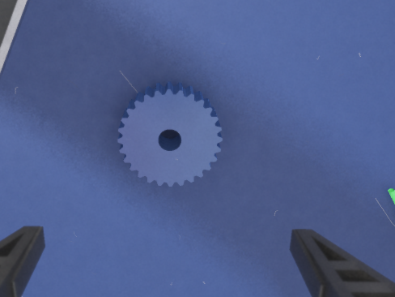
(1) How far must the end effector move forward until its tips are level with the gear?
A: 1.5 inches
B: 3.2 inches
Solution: B: 3.2 inches
